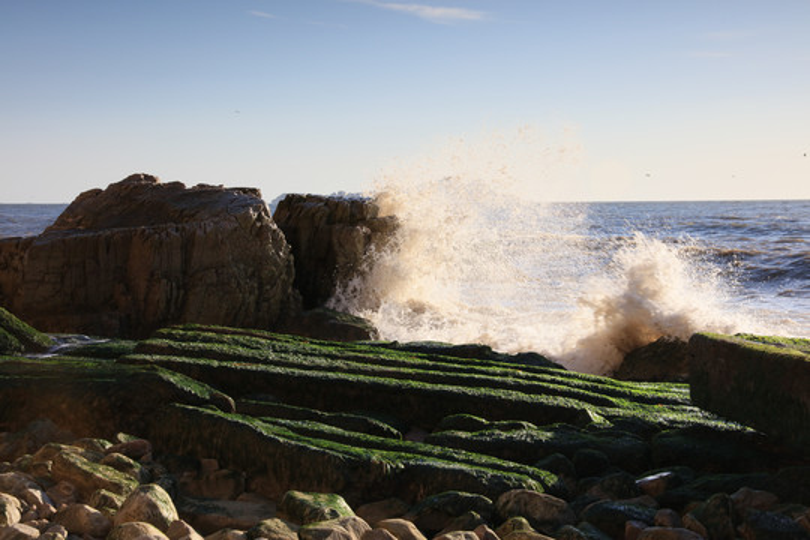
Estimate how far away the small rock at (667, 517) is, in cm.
460.5
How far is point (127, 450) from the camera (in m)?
5.646
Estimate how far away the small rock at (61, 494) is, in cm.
479.3
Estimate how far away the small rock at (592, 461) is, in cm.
566.4
